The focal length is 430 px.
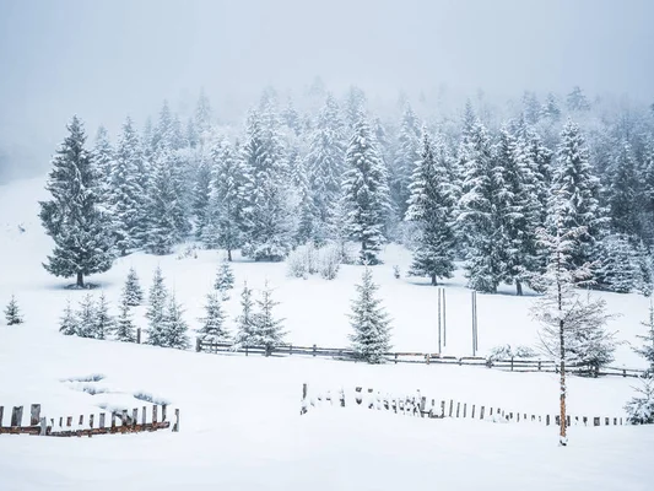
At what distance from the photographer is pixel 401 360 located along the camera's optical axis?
2763 centimetres

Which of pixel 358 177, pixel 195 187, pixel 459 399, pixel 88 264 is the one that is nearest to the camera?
pixel 459 399

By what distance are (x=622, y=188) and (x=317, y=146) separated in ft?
144

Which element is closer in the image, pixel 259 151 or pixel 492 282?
pixel 492 282

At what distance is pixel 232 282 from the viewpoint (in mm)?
43405

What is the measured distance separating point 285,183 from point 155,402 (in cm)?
4513

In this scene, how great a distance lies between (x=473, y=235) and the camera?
4738 cm

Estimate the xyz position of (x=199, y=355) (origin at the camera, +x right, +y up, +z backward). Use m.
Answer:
(-7.50, -6.45, -25.67)

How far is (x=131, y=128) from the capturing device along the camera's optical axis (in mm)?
73083

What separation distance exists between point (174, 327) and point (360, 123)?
36649 millimetres

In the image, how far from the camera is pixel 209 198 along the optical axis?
205 ft

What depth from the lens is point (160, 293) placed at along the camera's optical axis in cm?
3033

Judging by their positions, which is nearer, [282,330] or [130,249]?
[282,330]

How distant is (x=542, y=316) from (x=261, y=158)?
4861 cm

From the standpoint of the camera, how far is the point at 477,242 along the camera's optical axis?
44851mm

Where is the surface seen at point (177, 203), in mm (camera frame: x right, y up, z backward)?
(-21617, 6130, -63130)

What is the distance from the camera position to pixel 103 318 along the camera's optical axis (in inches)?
1121

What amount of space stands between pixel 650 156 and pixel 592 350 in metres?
52.9

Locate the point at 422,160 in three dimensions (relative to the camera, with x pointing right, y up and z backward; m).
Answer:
(10.95, 9.76, -49.49)

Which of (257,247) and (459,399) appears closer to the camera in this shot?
(459,399)

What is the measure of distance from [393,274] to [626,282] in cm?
2368

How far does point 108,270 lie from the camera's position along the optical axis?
48.3 m

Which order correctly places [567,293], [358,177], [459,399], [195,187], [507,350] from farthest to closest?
[195,187] → [358,177] → [507,350] → [459,399] → [567,293]
